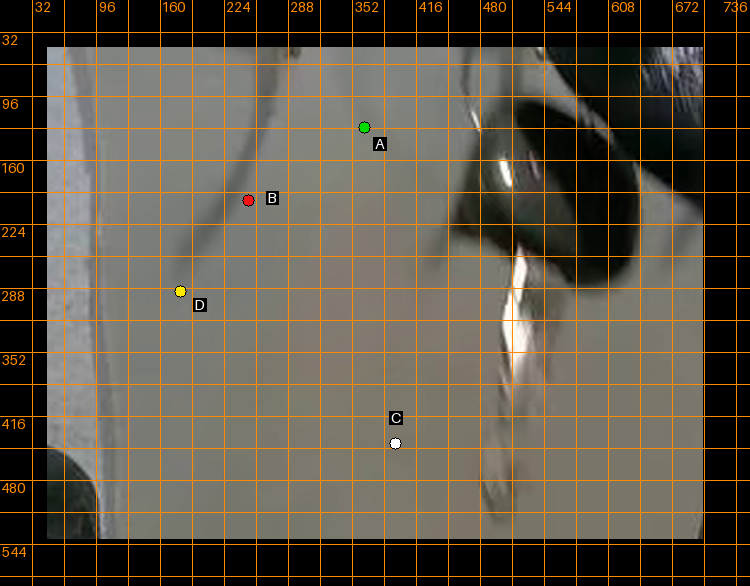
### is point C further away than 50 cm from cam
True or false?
False

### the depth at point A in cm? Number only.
25.5

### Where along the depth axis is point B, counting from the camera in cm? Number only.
25.3

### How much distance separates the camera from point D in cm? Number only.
25.4

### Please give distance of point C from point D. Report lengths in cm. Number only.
7.1

